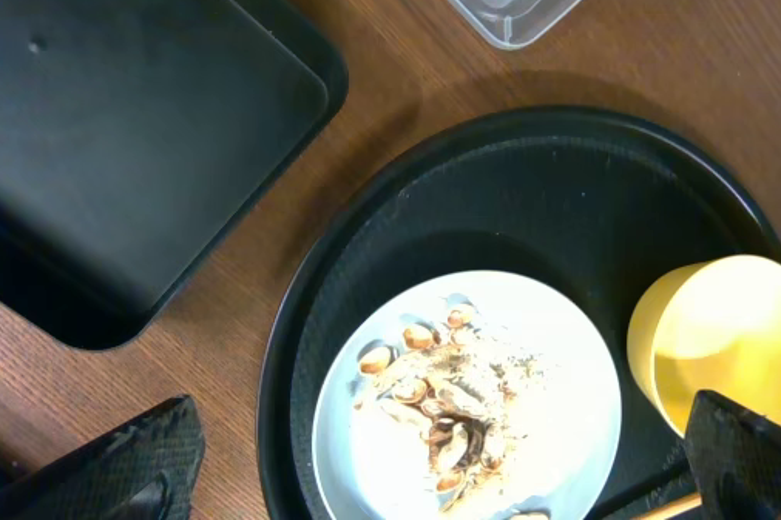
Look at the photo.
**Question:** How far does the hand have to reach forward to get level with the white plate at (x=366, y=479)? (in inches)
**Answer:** 5in

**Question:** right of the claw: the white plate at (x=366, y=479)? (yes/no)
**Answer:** no

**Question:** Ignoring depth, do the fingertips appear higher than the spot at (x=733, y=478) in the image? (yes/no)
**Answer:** yes

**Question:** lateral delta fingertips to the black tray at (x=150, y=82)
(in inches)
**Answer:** 6in to the left

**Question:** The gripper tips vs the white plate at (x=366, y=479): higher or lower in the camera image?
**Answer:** higher

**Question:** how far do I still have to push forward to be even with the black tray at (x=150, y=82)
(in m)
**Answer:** 0.20m

